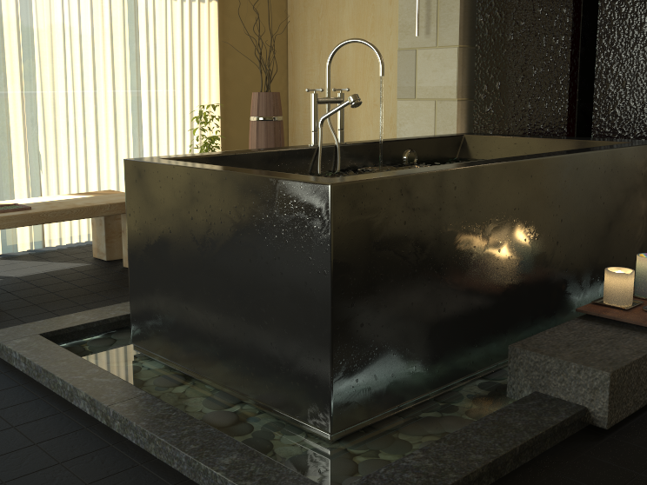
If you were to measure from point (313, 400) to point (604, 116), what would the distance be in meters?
2.54

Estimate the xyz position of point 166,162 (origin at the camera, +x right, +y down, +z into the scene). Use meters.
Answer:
(-0.54, -0.27, 2.61)

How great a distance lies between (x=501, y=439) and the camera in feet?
6.81

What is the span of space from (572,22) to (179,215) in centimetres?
252

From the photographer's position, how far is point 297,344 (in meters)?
2.21

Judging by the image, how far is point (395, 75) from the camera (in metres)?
5.28

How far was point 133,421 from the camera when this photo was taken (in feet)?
7.07

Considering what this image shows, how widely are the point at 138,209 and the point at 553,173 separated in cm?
150

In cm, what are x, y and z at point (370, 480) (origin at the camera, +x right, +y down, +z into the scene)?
(11, 56, 186)

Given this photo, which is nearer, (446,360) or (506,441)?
(506,441)

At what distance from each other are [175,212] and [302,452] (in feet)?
3.01

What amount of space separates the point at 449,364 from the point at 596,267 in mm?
983

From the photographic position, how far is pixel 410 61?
15.6 feet

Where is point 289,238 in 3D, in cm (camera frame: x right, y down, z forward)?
(-10, -1, 217)

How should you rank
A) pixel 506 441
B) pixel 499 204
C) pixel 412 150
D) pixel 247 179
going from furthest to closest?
pixel 412 150 → pixel 499 204 → pixel 247 179 → pixel 506 441

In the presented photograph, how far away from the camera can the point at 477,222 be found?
252 centimetres

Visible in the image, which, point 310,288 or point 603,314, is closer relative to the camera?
point 310,288

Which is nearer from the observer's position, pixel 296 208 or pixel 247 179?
pixel 296 208

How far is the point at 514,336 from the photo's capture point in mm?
2777

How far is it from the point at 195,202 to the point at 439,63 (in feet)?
8.48

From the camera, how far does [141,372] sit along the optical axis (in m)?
2.71

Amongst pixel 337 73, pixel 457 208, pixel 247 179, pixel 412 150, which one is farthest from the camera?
pixel 337 73

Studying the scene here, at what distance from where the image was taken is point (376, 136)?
18.0 ft
